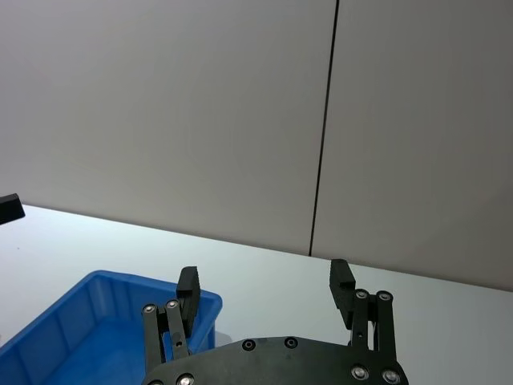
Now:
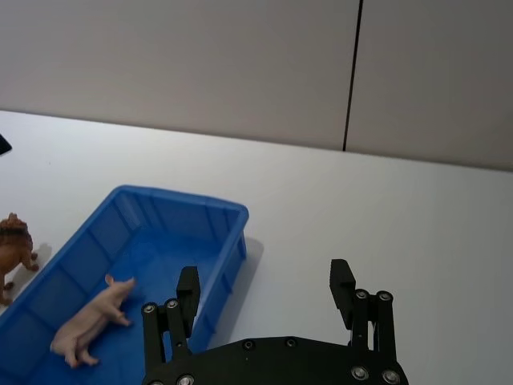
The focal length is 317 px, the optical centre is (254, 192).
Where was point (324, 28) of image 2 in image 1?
[293, 151]
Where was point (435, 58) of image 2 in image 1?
[381, 180]
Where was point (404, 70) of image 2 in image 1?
[358, 188]
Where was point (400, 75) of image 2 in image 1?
[355, 192]
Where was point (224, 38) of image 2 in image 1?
[210, 151]
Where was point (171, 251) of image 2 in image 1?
[137, 343]
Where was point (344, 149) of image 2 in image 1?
[310, 254]
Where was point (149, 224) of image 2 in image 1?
[117, 313]
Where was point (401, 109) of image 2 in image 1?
[357, 220]
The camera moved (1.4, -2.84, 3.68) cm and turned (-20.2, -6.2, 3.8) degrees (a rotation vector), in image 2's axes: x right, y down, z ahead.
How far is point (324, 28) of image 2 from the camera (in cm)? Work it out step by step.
Same point in image 1: (293, 151)
Lens distortion: small
Corrected for the turn = (293, 151) rotated by (20.2, 6.2, -3.8) degrees = (328, 20)
Disparity in y = 20 − 28 = -8 px, too small to triangulate
Estimated depth ≈ 41.5 cm
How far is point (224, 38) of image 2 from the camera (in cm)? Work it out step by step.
Same point in image 1: (210, 151)
Lens distortion: small
Corrected for the turn = (210, 151) rotated by (20.2, 6.2, -3.8) degrees = (235, 30)
Disparity in x = 235 − 224 = 11 px
Pixels from centre = 235 − 254 = -19 px
Depth = (focal length × move right − pixels from centre × move ahead) / disparity = (317 × 1.4 − (-19) × 3.68) / 11 = (443.8 − (-69.92)) / 11 = 513.72 / 11 = 46.7 cm
